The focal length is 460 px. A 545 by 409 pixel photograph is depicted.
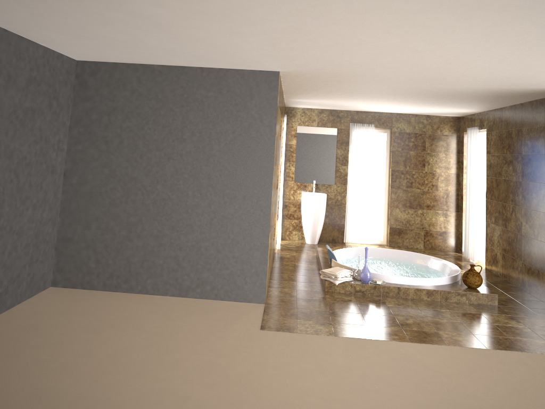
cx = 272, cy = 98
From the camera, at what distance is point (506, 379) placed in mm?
3486

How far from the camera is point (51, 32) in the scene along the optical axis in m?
3.99

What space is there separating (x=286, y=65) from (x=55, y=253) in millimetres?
3243

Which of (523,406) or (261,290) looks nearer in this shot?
(523,406)

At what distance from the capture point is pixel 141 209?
504 cm

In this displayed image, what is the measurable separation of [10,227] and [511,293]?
5862mm

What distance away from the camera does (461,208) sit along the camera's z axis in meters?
8.46

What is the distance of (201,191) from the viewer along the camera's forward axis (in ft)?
16.5

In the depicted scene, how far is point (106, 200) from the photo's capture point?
5066mm

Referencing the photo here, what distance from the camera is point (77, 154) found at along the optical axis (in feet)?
16.9

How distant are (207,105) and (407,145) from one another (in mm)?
4950

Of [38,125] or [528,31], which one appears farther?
[38,125]

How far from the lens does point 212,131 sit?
16.8 feet

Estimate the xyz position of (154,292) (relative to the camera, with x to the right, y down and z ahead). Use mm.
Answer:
(-1268, 2076, 4924)

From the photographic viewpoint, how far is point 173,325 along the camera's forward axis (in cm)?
412

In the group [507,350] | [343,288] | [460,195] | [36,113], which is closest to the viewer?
[507,350]

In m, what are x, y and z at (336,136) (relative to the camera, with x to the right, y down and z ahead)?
(1.22, 0.72, 8.83)

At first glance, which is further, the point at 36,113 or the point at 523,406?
the point at 36,113

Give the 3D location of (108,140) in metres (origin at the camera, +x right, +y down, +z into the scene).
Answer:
(-1.84, 0.47, 5.15)

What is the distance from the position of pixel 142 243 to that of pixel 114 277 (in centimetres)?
47

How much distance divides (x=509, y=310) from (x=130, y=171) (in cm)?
452

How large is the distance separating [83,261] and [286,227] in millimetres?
4380

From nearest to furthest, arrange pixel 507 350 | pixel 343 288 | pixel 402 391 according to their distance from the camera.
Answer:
pixel 402 391
pixel 507 350
pixel 343 288
